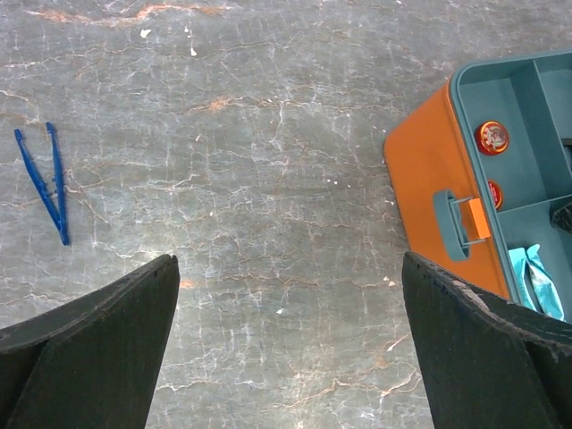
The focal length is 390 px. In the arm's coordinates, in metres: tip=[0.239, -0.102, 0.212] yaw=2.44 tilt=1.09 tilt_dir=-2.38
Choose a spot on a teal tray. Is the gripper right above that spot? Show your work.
Teal tray: pixel (557, 94)
Spot straight below the gripper: (244, 280)
Error right in the image ~ 0.240 m
Error up in the image ~ 0.147 m
Image right, in the arm's axes = (cos(yaw), sin(yaw)) = (cos(2.44), sin(2.44)) = (-0.764, 0.645)
Image up, in the arm's axes = (-sin(yaw), cos(yaw)) = (-0.645, -0.764)
Move = error right * image right + error up * image up = 0.240 * (-0.764, 0.645) + 0.147 * (-0.645, -0.764) = (-0.278, 0.042) m
Target = tip + move = (0.239, -0.102) + (-0.278, 0.042) = (-0.039, -0.060) m
Distance to move = sqrt((-0.278)**2 + 0.042**2) = 0.281 m
Lined up (within 0.02 m)? 0.281 >= 0.02, so no
